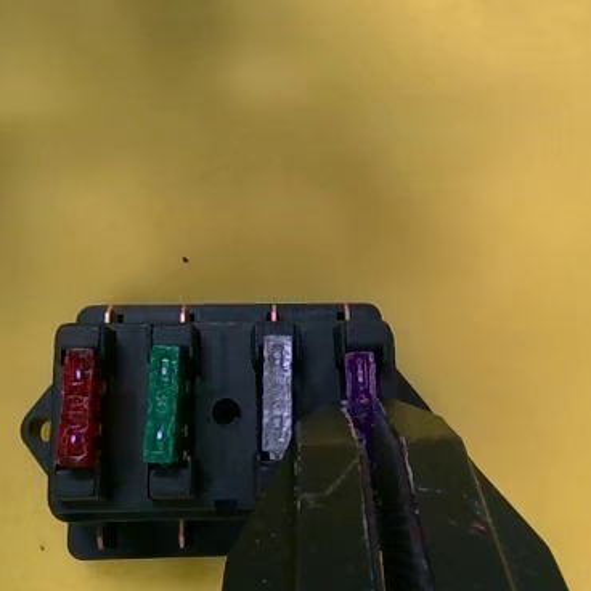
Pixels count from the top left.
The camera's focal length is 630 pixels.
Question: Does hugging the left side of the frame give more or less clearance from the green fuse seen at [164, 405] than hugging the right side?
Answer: Less

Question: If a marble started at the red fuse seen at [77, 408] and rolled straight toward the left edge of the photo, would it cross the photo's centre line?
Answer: No

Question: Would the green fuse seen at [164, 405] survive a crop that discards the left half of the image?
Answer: No

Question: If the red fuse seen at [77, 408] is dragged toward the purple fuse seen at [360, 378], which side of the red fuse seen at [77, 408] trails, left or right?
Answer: Left

